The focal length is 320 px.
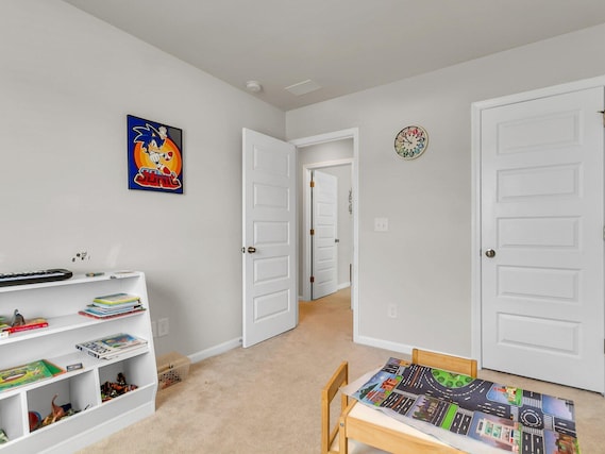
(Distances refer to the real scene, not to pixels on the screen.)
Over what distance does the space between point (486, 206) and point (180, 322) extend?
105 inches

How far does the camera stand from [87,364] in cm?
179

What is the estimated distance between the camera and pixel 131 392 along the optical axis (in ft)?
6.25

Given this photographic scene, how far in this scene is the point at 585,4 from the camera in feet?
6.46

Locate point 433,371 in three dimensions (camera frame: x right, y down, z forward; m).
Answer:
(0.52, 0.58, 1.29)

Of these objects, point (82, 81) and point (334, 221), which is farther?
point (334, 221)

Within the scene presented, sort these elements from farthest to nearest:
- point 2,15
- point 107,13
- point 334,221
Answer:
point 334,221 → point 107,13 → point 2,15

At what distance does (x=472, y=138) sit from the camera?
8.65ft

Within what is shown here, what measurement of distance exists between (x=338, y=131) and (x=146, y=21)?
190 cm

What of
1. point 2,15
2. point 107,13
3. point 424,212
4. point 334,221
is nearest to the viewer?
point 2,15

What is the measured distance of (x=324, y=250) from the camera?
537 centimetres

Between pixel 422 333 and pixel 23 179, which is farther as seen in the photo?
pixel 422 333

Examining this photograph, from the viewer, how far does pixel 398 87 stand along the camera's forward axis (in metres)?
3.00

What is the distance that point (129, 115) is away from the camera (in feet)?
7.61

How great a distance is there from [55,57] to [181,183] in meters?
1.08

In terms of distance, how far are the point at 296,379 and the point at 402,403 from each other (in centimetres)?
157

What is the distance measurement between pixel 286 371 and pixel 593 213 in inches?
98.6

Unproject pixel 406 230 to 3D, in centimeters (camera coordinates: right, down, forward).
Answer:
(96, 3, 296)

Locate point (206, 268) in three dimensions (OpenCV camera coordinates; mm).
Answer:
(-852, 371, 2894)

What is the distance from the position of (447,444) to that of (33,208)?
2281 mm

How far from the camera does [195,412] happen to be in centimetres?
202

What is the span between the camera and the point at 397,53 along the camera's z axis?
8.31ft

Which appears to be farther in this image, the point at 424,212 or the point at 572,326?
the point at 424,212
